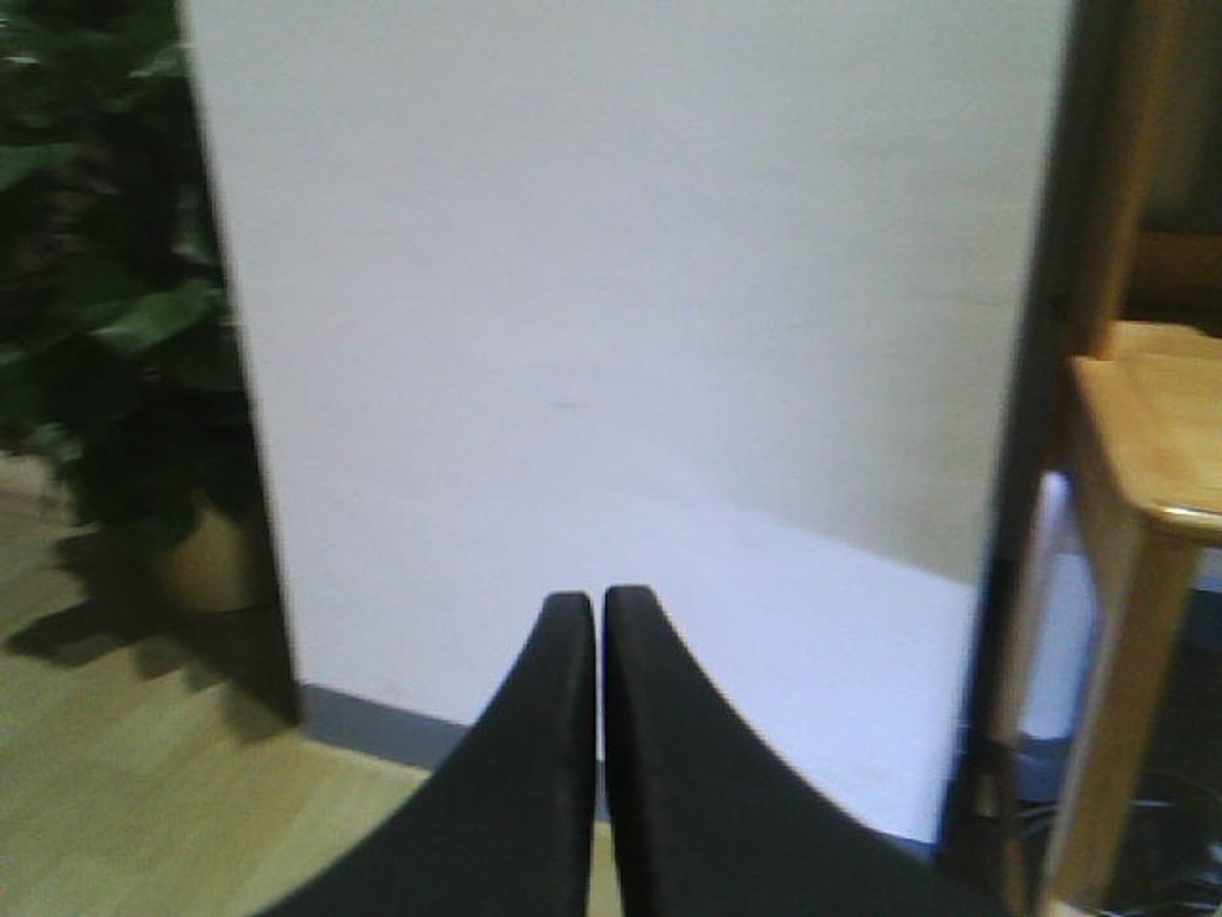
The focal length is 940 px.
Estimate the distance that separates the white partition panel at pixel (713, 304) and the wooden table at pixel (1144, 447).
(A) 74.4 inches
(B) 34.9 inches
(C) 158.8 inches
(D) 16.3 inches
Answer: D
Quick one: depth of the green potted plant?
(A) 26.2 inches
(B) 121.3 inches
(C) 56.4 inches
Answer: C
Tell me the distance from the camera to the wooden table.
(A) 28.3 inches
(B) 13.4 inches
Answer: A
